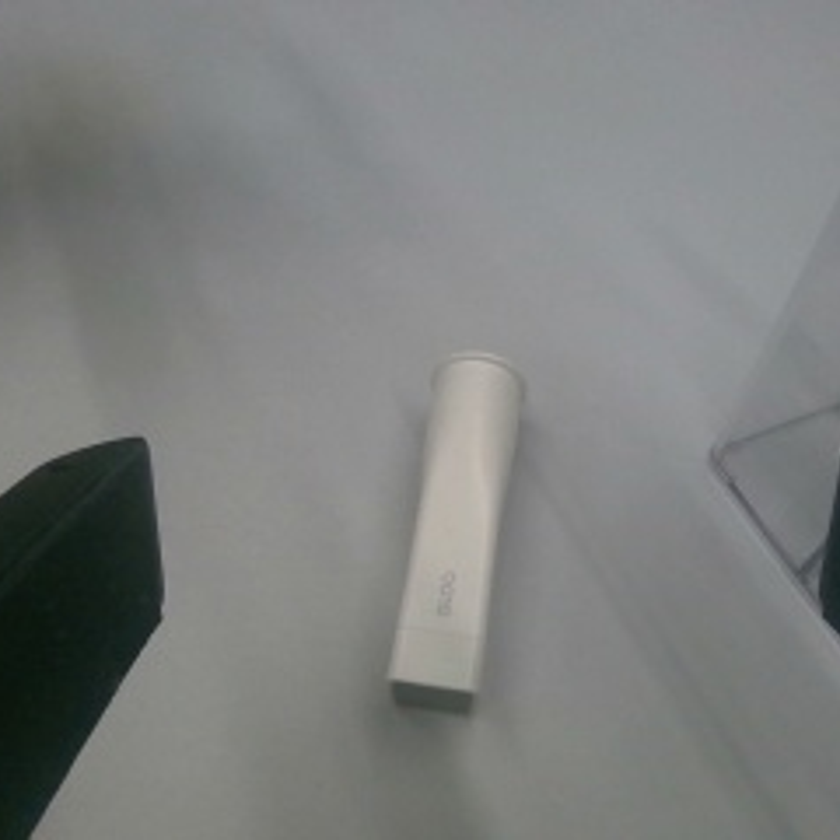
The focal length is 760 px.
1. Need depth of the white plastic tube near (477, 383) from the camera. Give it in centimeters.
20.0cm
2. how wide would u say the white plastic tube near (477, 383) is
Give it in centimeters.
1.8cm
